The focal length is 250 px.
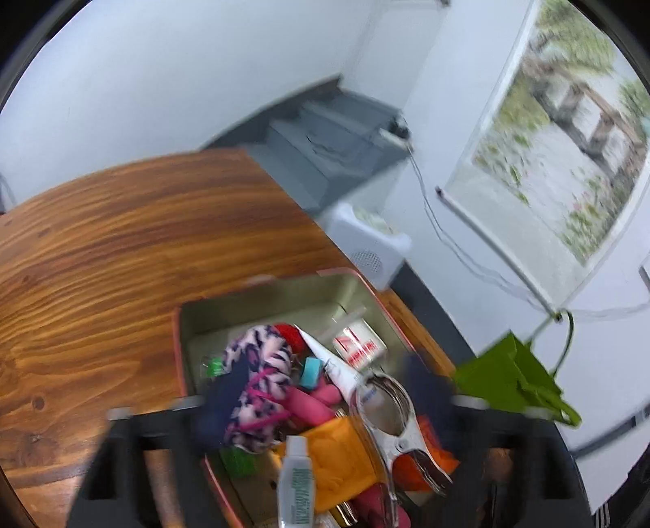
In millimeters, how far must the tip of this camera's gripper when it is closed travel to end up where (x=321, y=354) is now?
77

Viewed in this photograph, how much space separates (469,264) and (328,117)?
1.18m

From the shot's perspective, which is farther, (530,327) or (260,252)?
(530,327)

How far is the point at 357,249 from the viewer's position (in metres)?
0.68

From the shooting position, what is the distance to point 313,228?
0.39 meters

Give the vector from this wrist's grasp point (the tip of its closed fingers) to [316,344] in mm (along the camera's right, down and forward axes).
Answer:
(-10, 15, 76)

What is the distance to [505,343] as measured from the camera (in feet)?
1.59

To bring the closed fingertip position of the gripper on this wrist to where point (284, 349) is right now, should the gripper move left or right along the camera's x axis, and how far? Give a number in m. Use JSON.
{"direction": "left", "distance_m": 0.030}

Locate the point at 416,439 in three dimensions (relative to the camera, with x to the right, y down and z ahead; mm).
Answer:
(58, 101, 135)

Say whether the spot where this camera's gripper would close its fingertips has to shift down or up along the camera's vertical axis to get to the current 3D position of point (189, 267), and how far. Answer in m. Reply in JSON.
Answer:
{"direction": "up", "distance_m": 0.058}

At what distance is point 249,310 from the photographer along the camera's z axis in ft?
0.73

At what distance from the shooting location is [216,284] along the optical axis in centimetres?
26.4

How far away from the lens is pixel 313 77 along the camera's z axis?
4.322ft

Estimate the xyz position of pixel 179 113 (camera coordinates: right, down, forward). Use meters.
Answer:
(-0.930, -1.076, 1.078)

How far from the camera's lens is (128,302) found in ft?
0.68

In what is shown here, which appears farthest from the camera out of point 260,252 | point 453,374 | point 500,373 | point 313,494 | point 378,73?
point 378,73

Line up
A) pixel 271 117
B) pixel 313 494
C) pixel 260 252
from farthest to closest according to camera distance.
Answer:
pixel 271 117 → pixel 260 252 → pixel 313 494

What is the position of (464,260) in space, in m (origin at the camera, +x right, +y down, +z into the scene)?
(0.613, -0.116, 1.004)

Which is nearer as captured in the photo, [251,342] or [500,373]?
[251,342]

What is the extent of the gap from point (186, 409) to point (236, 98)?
1.78 metres

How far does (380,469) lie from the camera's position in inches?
4.82

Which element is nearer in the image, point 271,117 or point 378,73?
point 378,73

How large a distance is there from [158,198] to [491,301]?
3.881ft

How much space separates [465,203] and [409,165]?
0.39 m

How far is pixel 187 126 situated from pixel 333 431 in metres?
1.77

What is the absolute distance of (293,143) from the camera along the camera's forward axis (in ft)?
4.22

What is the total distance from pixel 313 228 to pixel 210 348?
251 mm
